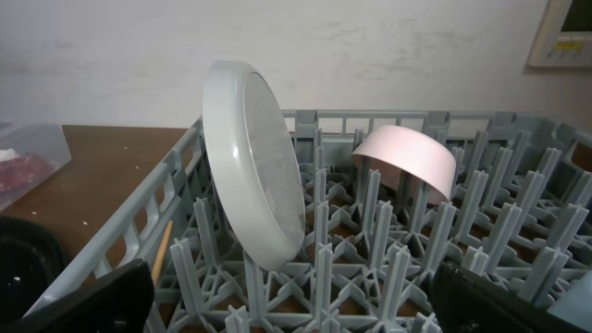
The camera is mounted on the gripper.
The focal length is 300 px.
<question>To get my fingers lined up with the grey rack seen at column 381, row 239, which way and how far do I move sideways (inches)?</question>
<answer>3.1 inches right</answer>
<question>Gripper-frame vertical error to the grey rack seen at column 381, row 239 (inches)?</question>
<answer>4.1 inches down</answer>
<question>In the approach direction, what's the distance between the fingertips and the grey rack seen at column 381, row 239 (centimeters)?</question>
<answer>15.0 centimeters</answer>
